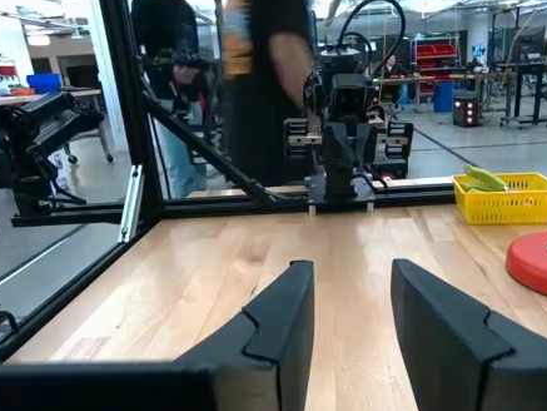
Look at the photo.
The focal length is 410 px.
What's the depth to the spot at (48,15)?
5.23 m
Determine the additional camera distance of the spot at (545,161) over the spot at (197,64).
1.67 m
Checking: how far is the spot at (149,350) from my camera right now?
0.41 m
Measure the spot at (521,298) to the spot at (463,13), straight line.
5.99 m
